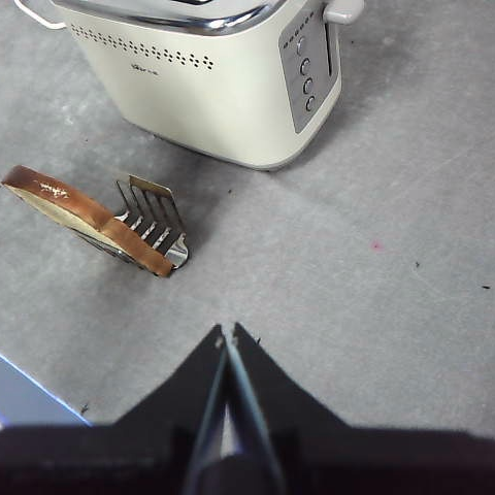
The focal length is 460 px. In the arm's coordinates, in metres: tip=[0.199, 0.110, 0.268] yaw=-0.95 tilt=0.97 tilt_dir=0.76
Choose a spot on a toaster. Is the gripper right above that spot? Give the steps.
Toaster: at (234, 79)
Spot straight below the gripper: (300, 484)
Gap right in the picture: about -0.019 m
Gap up in the picture: about 0.268 m
Picture right, in the arm's axes = (cos(yaw), sin(yaw)) = (cos(-0.95), sin(-0.95)) = (0.582, -0.813)
Picture up, in the arm's axes = (-sin(yaw), cos(yaw)) = (0.813, 0.582)
Move = gap right * picture right + gap up * picture up = -0.019 * (0.582, -0.813) + 0.268 * (0.813, 0.582) = (0.207, 0.171) m
New position = tip + move = (0.199, 0.110) + (0.207, 0.171) = (0.406, 0.281) m
Distance to move = sqrt(0.207^2 + 0.171^2) = 0.268 m
Lined up (within 0.02 m)? 0.268 >= 0.02, so no
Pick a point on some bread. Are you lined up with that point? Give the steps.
Bread: at (71, 208)
Spot straight below the gripper: (300, 484)
Gap right in the picture: about -0.143 m
Gap up in the picture: about 0.168 m
Picture right, in the arm's axes = (cos(yaw), sin(yaw)) = (cos(-0.95), sin(-0.95)) = (0.582, -0.813)
Picture up, in the arm's axes = (-sin(yaw), cos(yaw)) = (0.813, 0.582)
Move = gap right * picture right + gap up * picture up = -0.143 * (0.582, -0.813) + 0.168 * (0.813, 0.582) = (0.053, 0.214) m
New position = tip + move = (0.199, 0.110) + (0.053, 0.214) = (0.252, 0.324) m
Distance to move = sqrt(0.053^2 + 0.214^2) = 0.220 m
Lined up (within 0.02 m)? 0.220 >= 0.02, so no
